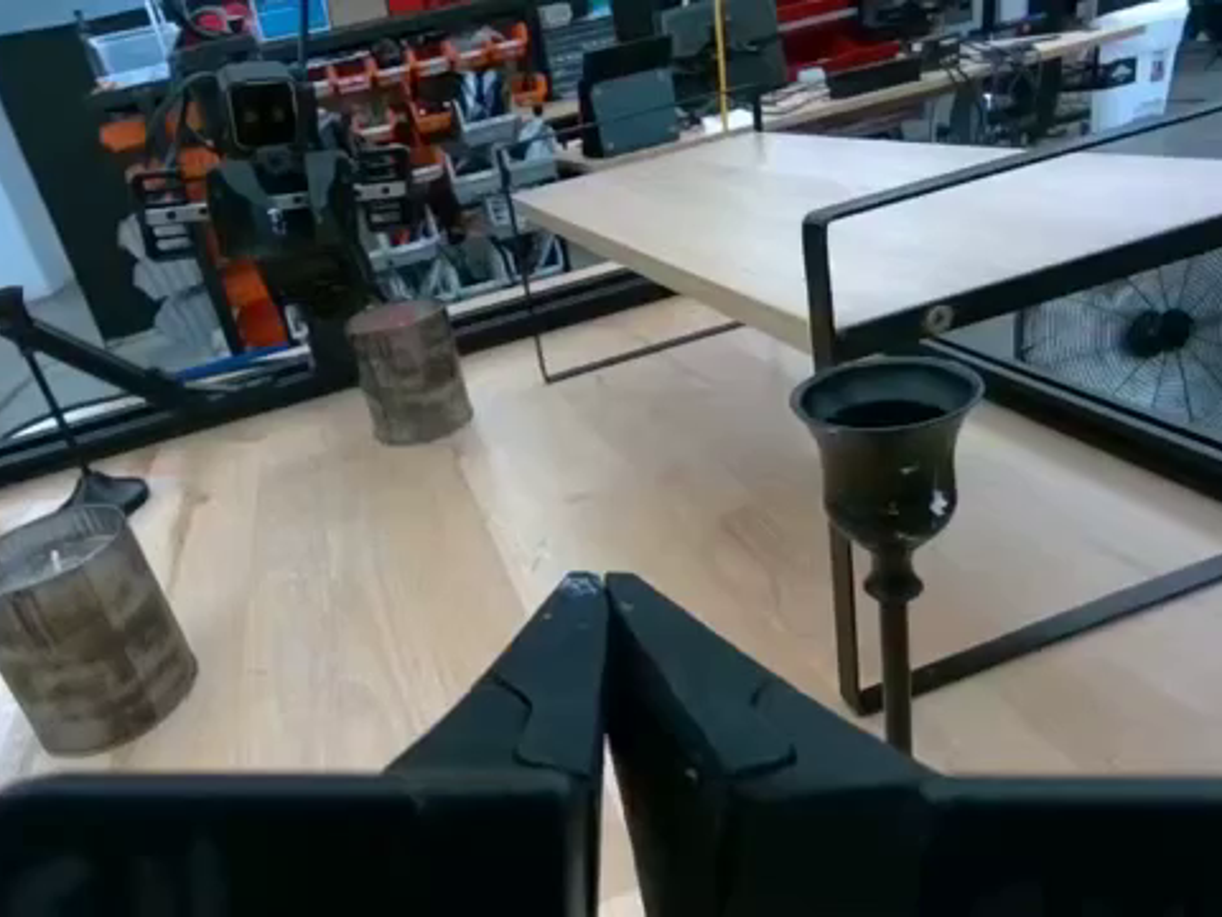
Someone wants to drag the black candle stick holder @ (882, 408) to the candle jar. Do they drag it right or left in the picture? left
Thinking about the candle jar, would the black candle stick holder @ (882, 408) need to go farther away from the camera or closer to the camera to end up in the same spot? farther
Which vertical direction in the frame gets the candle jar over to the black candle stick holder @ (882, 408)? up
